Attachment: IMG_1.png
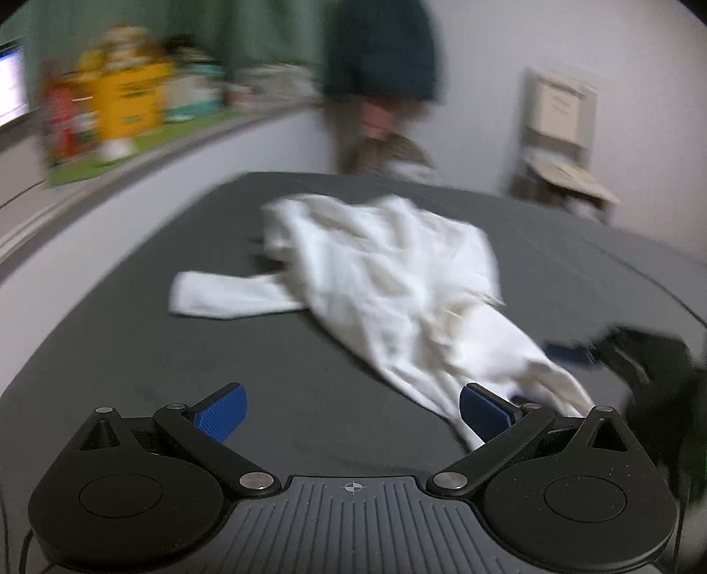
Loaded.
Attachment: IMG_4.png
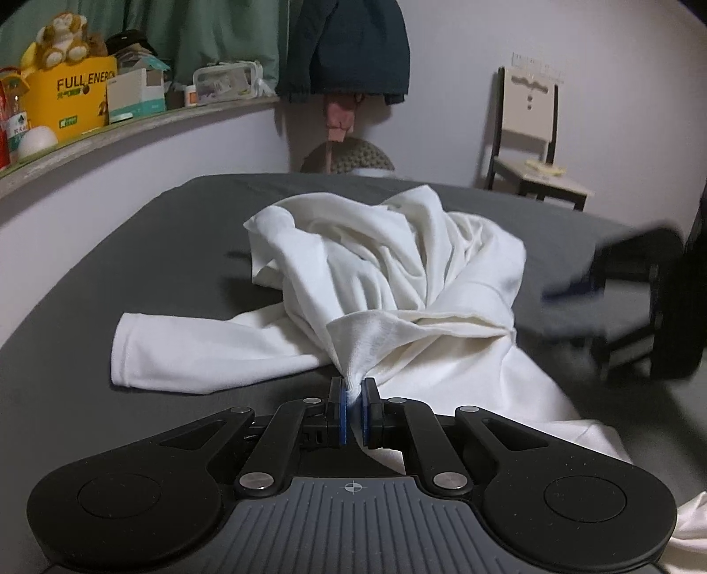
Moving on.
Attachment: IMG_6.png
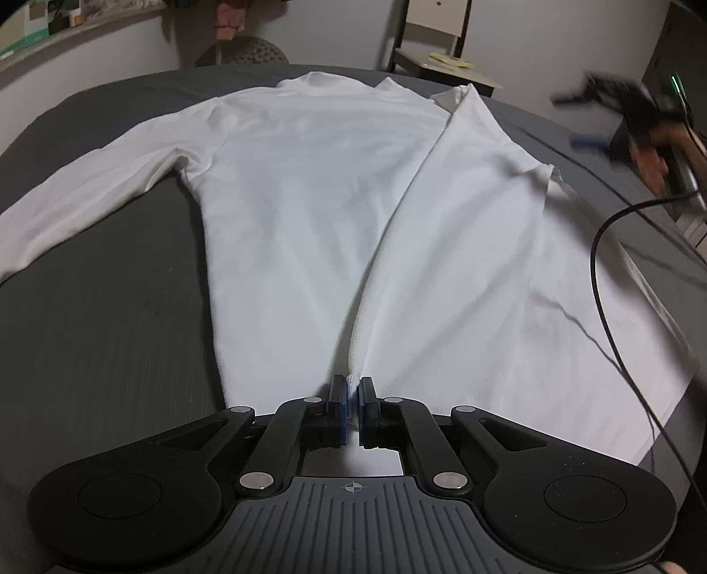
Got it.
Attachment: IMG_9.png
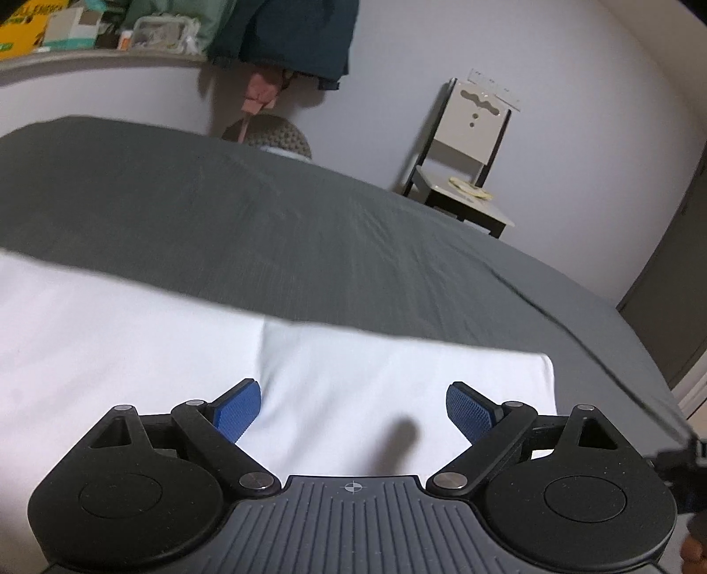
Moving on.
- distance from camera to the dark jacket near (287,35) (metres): 0.89
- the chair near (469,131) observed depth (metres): 1.38
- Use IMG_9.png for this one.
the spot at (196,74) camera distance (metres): 0.95
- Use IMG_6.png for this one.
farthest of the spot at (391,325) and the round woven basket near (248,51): round woven basket near (248,51)
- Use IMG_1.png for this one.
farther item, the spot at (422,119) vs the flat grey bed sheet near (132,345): spot at (422,119)
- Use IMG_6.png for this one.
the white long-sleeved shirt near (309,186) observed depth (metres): 0.24
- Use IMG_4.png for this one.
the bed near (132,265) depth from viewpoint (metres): 0.35
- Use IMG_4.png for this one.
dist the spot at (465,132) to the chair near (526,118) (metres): 0.34
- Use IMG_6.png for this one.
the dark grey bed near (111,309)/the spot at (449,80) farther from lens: spot at (449,80)
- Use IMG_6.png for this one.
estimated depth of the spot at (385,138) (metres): 0.31
